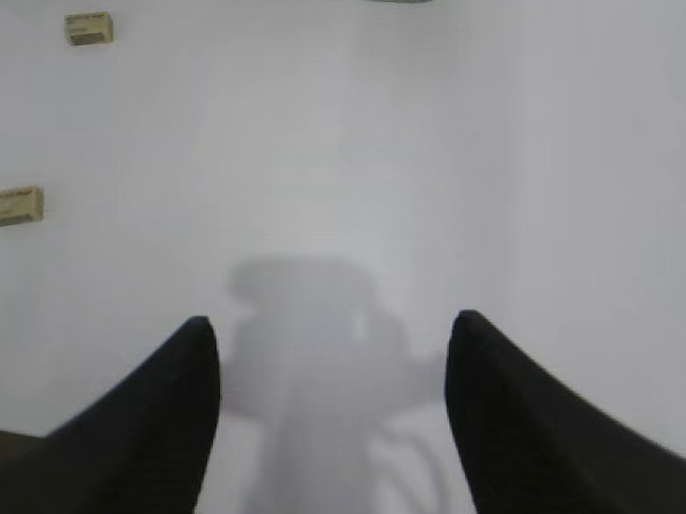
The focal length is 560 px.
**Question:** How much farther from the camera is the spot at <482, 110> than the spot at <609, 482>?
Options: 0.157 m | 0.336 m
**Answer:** 0.336 m

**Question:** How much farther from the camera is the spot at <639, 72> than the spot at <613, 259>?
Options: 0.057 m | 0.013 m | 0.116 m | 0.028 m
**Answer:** 0.057 m

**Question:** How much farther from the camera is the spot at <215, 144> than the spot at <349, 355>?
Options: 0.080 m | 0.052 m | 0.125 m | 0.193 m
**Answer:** 0.052 m

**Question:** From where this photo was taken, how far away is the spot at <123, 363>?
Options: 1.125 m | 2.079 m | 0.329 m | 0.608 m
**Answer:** 0.329 m

